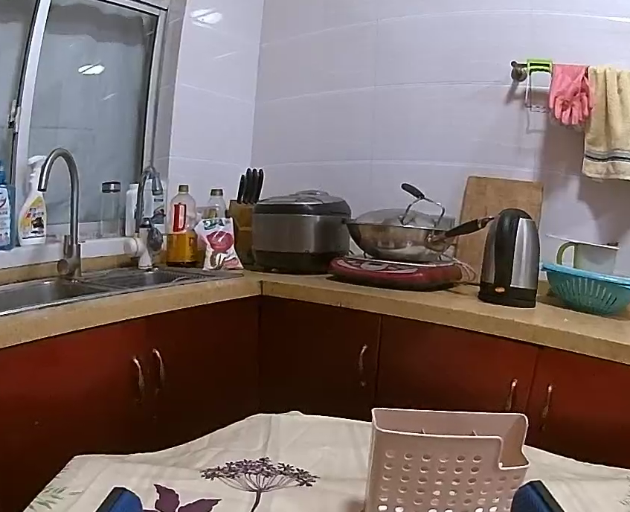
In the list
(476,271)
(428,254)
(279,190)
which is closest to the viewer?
(428,254)

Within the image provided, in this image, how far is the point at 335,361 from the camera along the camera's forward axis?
109.8 centimetres

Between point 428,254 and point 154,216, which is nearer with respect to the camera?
point 428,254

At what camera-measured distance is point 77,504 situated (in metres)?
0.459

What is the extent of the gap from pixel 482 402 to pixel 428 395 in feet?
0.416

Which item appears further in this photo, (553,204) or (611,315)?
(553,204)

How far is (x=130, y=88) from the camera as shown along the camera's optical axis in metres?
1.652

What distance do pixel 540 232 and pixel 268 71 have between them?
1.314 meters

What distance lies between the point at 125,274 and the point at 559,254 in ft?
3.926

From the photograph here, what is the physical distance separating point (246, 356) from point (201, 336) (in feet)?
0.594

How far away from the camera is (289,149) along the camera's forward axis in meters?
1.864

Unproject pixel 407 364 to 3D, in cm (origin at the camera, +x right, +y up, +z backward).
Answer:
(20.7, -23.8, -98.3)

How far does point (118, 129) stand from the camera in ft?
5.318

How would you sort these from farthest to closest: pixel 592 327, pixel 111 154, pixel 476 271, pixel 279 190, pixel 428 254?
pixel 279 190 → pixel 111 154 → pixel 476 271 → pixel 428 254 → pixel 592 327

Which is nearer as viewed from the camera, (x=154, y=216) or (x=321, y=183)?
(x=154, y=216)

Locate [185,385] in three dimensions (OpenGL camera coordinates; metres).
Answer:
(-0.305, -0.293, -1.003)

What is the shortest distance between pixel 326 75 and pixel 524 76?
77.6 centimetres

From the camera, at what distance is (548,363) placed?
2.652 ft

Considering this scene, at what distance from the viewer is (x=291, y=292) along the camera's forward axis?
115.9 cm

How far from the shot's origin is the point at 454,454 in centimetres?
42.1

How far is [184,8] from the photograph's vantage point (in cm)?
158.5

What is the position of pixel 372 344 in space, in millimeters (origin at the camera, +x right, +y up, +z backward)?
(133, -203, -1038)

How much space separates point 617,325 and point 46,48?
6.409 ft
